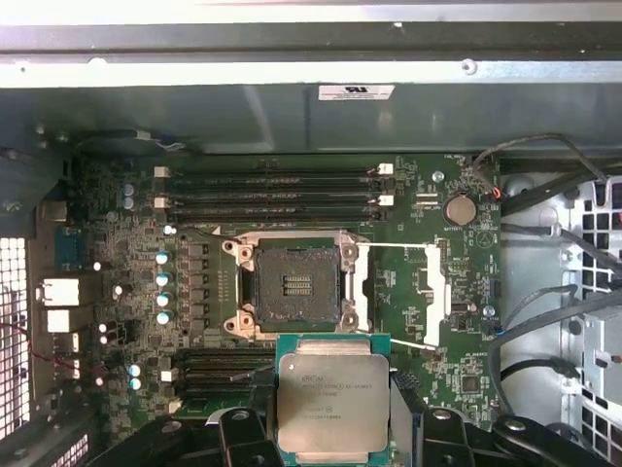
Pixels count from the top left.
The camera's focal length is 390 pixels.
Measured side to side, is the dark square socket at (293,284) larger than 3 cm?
Yes
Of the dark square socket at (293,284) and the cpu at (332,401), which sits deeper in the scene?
The dark square socket
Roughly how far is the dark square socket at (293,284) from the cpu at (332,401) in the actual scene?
Roughly 5.1 in
